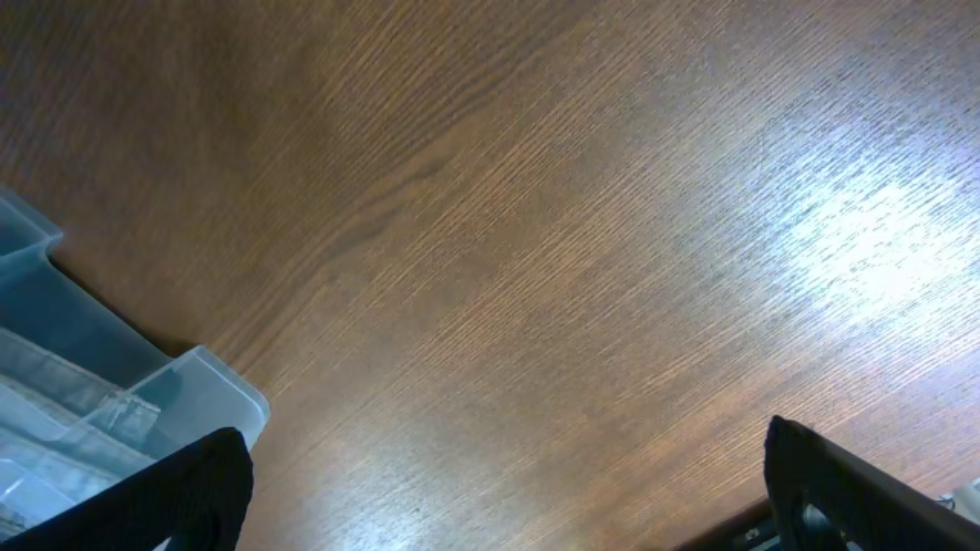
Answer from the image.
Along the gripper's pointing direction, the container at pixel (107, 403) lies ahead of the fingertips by 141 millimetres.
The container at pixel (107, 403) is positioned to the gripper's left.
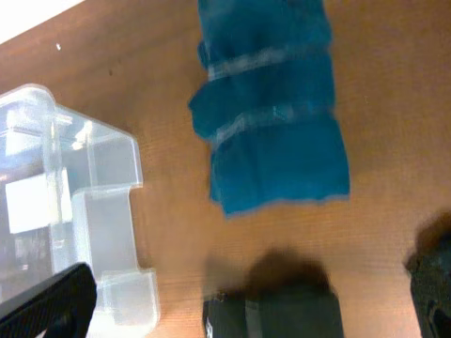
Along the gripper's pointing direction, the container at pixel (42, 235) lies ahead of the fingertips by 277 millimetres.
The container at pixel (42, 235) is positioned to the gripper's left.
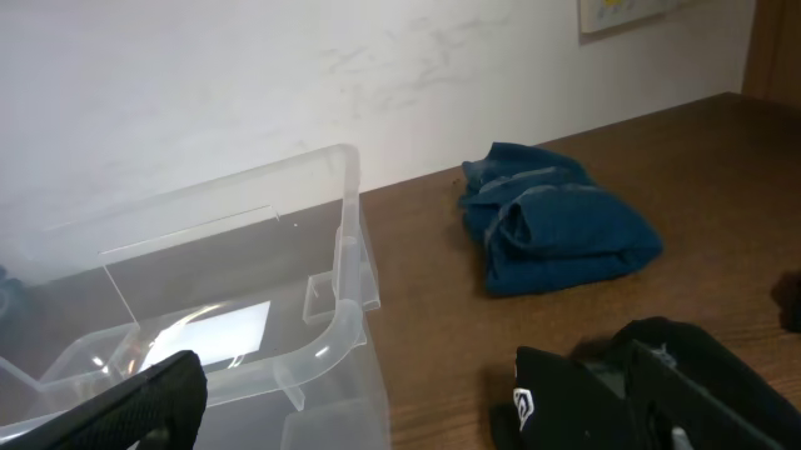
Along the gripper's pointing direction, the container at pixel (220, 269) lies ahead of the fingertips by 318 millimetres.
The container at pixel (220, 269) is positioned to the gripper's left.
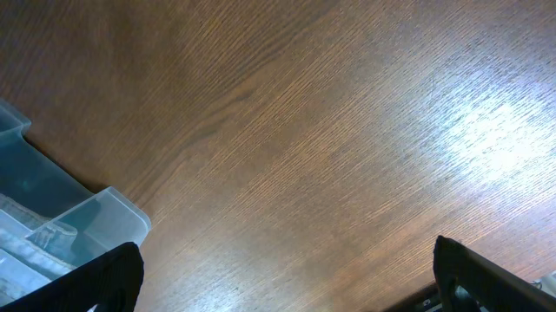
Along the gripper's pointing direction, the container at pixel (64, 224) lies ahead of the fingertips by 145 millimetres.
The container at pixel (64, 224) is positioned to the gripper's left.
